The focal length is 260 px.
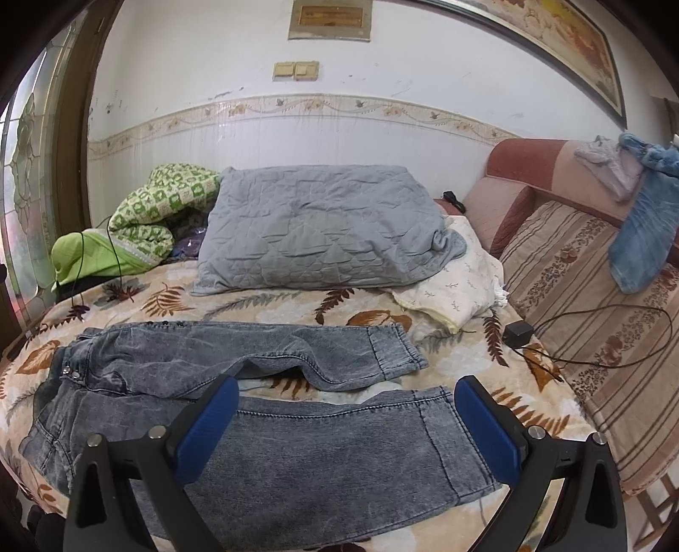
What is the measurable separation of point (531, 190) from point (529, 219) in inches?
5.56

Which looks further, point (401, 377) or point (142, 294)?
point (142, 294)

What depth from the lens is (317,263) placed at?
1.837 ft

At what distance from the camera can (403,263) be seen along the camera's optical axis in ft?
1.806

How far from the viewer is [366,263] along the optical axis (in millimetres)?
563

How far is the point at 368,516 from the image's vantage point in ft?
0.590

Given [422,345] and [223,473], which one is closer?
[223,473]

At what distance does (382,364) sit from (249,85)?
107.2cm

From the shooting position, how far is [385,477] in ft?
0.702

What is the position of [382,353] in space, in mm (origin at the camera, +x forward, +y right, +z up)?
(421, 63, -89)

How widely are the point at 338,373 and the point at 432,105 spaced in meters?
1.046

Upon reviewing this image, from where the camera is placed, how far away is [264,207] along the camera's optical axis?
1.991 ft

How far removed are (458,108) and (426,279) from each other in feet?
2.725

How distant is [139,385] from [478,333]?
1.982 ft

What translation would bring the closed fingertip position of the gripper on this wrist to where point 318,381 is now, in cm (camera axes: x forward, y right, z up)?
(20.3, -3.5, -7.2)

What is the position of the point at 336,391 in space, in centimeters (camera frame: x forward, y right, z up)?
(33.4, -1.0, -12.3)

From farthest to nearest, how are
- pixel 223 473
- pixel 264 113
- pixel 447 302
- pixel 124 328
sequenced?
pixel 264 113 → pixel 447 302 → pixel 124 328 → pixel 223 473

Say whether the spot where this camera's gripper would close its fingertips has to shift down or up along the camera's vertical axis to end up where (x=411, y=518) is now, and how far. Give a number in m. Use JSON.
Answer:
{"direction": "down", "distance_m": 0.169}

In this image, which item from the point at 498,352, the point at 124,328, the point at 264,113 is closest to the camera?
the point at 124,328

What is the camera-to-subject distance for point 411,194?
64.6 centimetres

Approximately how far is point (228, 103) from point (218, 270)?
74.0 centimetres

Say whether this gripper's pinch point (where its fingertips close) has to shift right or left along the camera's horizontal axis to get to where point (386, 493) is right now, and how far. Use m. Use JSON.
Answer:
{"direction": "right", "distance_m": 0.039}

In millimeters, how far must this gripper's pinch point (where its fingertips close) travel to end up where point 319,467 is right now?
164

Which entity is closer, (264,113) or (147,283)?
(147,283)

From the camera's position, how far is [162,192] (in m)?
0.578

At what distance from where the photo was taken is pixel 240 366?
30.6 centimetres

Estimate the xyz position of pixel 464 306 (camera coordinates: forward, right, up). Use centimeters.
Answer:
(49.0, 24.4, -1.4)
